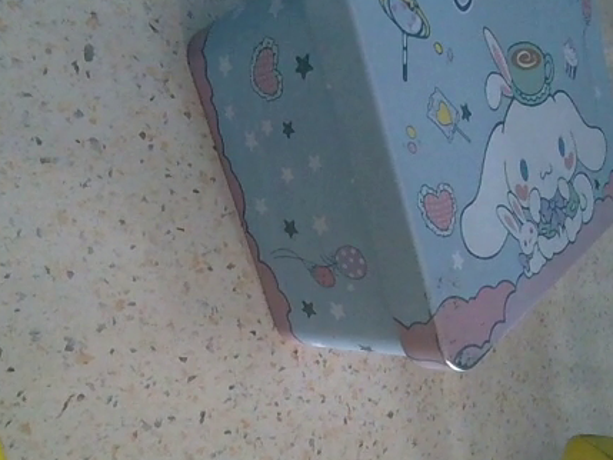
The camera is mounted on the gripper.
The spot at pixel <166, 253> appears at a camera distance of 18.4 centimetres.
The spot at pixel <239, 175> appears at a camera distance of 19.7 centimetres.
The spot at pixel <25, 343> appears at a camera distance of 15.0 centimetres.
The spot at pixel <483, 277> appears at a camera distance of 17.7 centimetres.
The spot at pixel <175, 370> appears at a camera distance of 18.2 centimetres.
